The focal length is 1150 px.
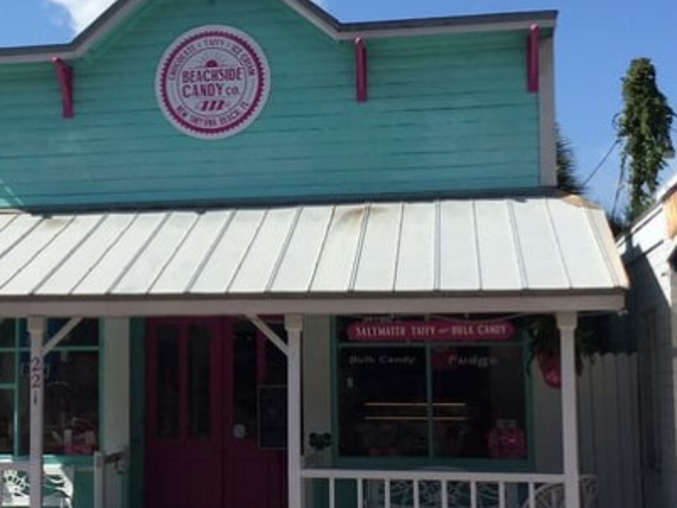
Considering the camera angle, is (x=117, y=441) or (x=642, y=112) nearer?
(x=117, y=441)

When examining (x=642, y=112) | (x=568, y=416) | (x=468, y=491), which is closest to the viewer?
(x=568, y=416)

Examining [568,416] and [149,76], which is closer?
[568,416]

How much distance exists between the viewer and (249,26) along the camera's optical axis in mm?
11510

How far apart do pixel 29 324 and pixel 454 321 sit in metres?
3.49

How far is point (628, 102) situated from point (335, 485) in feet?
61.9

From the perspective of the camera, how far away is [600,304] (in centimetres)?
839

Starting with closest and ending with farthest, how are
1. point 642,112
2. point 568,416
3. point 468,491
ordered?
point 568,416 → point 468,491 → point 642,112

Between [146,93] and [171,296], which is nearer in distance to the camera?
[171,296]

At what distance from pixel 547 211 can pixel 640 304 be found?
4.04ft

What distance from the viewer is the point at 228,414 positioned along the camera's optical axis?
11.7 meters

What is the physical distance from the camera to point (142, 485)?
11.7m

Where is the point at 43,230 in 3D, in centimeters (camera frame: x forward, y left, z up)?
(1092, 284, 23)

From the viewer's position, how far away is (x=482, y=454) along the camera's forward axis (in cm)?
1070

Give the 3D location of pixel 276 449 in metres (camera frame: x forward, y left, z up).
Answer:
(11.60, 0.63, -1.97)

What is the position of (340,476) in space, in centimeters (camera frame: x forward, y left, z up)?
(904, -1, -174)

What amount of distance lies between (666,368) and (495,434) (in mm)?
1888

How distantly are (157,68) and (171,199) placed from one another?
4.47 feet

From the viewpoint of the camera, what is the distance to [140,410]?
11.6 metres

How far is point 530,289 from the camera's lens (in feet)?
27.6

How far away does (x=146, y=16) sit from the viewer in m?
11.7

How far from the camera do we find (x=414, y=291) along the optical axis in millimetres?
8560

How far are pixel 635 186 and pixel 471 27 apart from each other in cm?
1611
